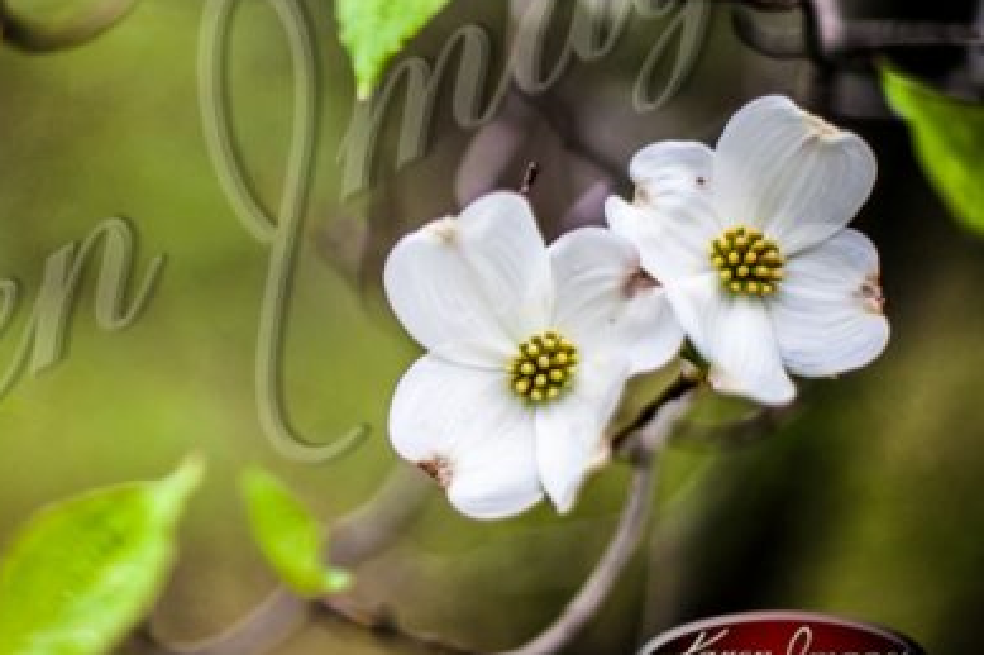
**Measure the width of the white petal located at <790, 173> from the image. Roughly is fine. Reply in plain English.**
Roughly 36 mm.

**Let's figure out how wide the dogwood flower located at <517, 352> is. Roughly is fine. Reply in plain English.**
Around 73 mm across.

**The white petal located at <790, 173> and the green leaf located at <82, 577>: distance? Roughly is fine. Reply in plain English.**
Roughly 196 mm.

